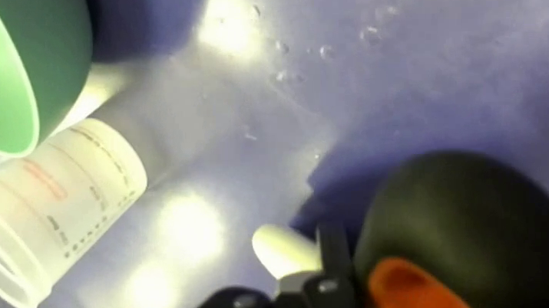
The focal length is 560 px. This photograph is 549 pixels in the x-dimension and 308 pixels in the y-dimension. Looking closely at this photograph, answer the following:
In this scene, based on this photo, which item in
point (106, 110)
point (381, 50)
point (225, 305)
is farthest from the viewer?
point (106, 110)

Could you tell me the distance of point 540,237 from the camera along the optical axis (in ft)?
0.359

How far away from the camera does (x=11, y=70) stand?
364 mm

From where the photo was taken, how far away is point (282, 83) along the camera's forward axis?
0.258 m

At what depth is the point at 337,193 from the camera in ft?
0.914

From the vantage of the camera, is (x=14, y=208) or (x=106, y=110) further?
(x=106, y=110)

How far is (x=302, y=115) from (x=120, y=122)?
14.2 cm

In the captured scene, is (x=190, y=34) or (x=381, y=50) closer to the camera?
(x=381, y=50)

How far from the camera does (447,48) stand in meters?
0.204

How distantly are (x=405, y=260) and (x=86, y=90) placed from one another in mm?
284

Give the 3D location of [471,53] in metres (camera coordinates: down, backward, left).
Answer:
(-0.035, -0.200, -0.070)

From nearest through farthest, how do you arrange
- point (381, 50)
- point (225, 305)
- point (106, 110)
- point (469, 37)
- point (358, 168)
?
point (225, 305), point (469, 37), point (381, 50), point (358, 168), point (106, 110)

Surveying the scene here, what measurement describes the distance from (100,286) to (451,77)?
0.439 metres

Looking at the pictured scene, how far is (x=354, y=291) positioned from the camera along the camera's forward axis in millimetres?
122

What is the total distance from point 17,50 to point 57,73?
29 mm

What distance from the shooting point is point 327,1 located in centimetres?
22.2

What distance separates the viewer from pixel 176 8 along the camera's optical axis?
0.271m

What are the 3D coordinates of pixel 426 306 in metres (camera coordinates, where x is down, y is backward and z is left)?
(0.032, -0.116, -0.032)

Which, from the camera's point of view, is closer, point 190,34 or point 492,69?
point 492,69

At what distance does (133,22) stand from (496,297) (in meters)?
0.238

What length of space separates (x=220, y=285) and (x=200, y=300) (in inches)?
1.79

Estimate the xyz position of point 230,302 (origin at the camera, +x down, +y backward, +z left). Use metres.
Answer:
(0.031, -0.116, 0.009)

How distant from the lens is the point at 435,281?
0.113m
